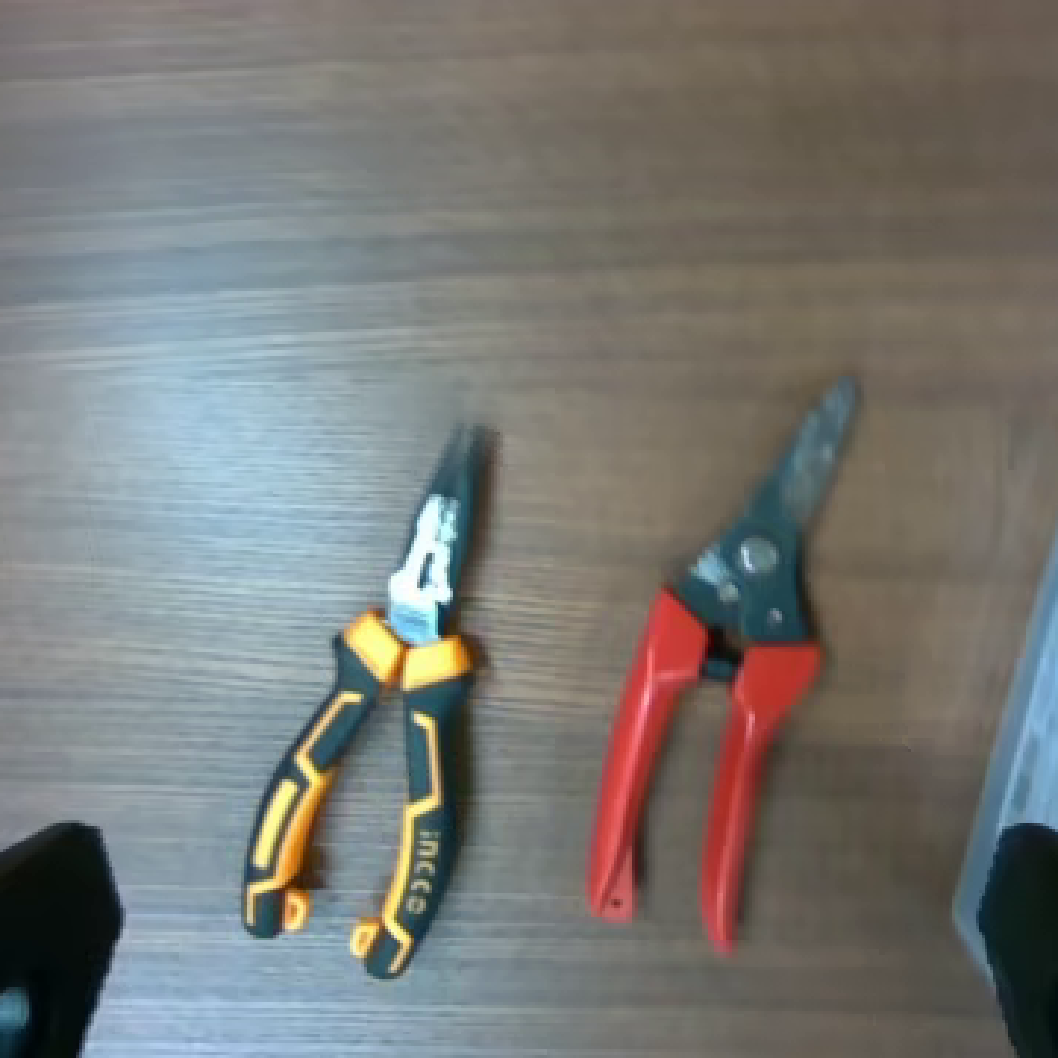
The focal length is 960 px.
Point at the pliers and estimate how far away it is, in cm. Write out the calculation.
Position in the image: (727, 621)
Edges: (647, 624), (815, 677)
Apparent span = √((815 - 647)² + (677 - 624)²) = 176 px
Actual span ≈ 5.1 cm
Depth = focal length × actual span / apparent span = 960 × 5.1 / 176 = 27.8 cm
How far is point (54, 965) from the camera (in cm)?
8.5
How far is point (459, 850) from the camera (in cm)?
29.7
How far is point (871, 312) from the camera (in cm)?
28.7
